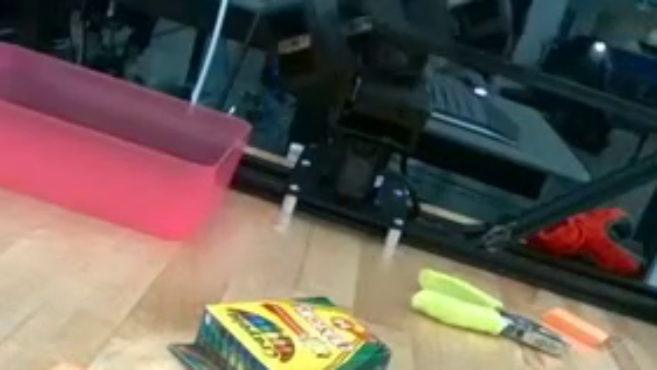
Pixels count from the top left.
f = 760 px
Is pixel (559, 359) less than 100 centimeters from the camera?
Yes.
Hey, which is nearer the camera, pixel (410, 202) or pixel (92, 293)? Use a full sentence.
In the depth comparison of pixel (410, 202) and pixel (92, 293), the closer one is pixel (92, 293).
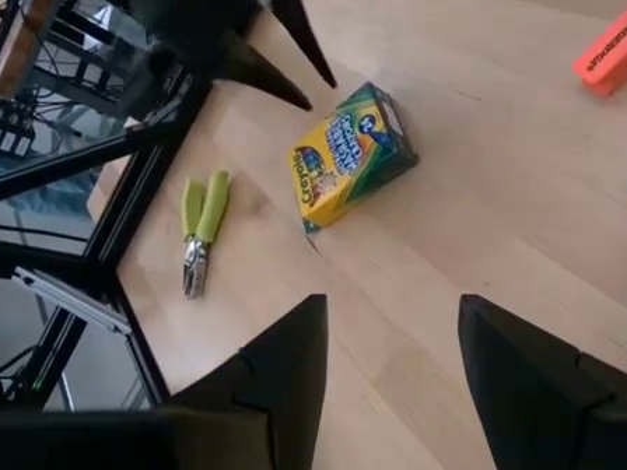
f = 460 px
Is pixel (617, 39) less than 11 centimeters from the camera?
No.
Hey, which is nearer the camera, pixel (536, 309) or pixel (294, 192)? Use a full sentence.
In the depth comparison of pixel (536, 309) and pixel (294, 192), the closer one is pixel (536, 309).
